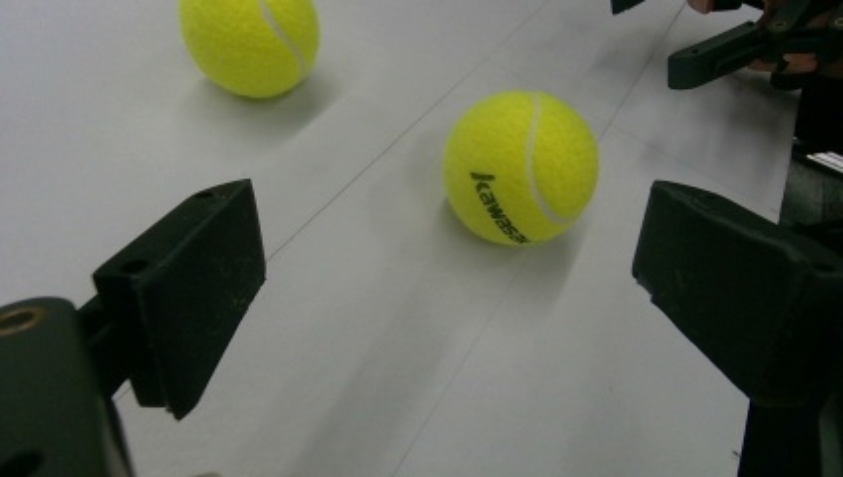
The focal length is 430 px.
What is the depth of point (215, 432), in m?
0.147
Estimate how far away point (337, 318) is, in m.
0.176
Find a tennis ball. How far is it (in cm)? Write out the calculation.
Pixel: (521, 165)
Opposite edges: (444, 168), (597, 168)
Size in pixels = 597 - 444 = 153 px
Physical size: about 6.1 cm
Distance = focal length * physical size / size in pixels = 430 * 6.1 / 153 = 17.1 cm
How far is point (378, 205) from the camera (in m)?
0.210
